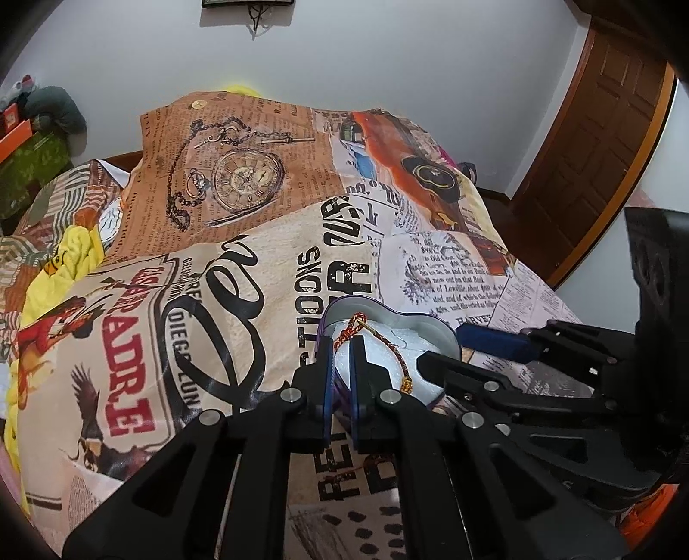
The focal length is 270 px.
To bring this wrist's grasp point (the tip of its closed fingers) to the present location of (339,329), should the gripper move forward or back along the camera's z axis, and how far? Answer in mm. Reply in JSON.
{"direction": "forward", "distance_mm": 47}

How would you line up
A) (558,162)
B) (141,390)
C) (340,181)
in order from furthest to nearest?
(558,162), (340,181), (141,390)

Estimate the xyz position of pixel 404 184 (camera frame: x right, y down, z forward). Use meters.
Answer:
(0.130, -0.203, 0.542)

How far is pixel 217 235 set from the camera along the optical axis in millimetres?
358

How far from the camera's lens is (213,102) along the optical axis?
15.86 inches

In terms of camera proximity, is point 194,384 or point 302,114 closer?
point 194,384

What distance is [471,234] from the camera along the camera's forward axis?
356 millimetres

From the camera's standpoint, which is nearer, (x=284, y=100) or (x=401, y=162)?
(x=401, y=162)

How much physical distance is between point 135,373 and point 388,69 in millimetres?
1474

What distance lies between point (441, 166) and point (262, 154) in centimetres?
43.5

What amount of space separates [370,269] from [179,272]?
8.81 inches

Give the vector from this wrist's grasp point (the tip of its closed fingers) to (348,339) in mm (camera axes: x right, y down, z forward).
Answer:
(2, 6, 43)

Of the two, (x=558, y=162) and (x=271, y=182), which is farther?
(x=558, y=162)

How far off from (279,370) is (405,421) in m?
0.128

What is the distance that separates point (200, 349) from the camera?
0.565 feet

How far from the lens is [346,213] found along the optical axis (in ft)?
1.023

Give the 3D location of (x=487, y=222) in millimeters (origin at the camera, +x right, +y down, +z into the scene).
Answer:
(354, -137, 581)

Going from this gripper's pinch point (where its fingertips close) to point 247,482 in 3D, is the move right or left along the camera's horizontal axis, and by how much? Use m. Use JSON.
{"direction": "left", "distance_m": 0.022}

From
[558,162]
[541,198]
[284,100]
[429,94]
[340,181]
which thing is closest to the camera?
[340,181]

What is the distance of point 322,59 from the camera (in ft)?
3.040

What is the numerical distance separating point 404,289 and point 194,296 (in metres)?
0.186

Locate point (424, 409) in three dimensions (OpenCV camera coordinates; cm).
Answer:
(2.5, 4.1, 7.3)

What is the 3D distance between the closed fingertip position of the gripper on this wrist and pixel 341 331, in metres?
0.047

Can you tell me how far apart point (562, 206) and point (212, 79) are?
228.3 centimetres

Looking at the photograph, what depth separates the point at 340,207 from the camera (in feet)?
1.044

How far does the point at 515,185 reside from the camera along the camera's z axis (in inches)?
70.17

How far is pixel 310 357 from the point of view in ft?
0.608
